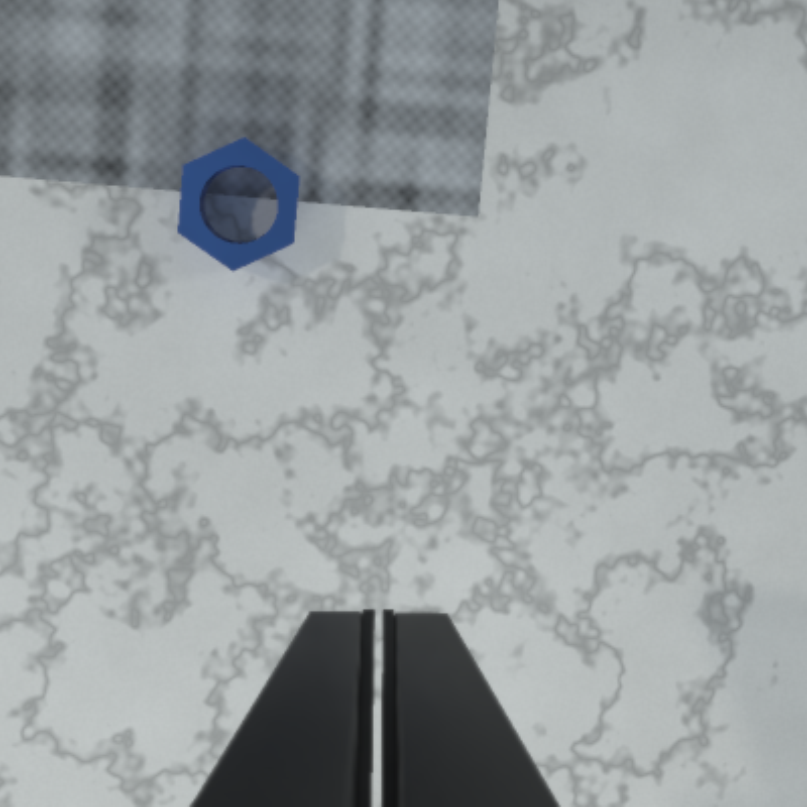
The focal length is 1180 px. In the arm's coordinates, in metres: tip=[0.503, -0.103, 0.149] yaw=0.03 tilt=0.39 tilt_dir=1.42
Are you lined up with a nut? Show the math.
Nut: pixel (196, 210)
Spot straight below the gripper: (346, 458)
Offset right in the image ≈ -0.026 m
Offset up in the image ≈ 0.044 m
Image right, in the arm's axes = (cos(yaw), sin(yaw)) = (cos(0.03), sin(0.03)) = (1.000, 0.030)
Image up, in the arm's axes = (-sin(yaw), cos(yaw)) = (-0.030, 1.000)
Move = offset right × image right + offset up × image up = -0.026 × (1.000, 0.030) + 0.044 × (-0.030, 1.000) = (-0.027, 0.043) m
Target = tip + move = (0.503, -0.103) + (-0.027, 0.043) = (0.476, -0.060) m
Distance to move = √((-0.027)² + 0.043²) = 0.051 m
Lined up (within 0.02 m)? 0.051 ≥ 0.02, so no
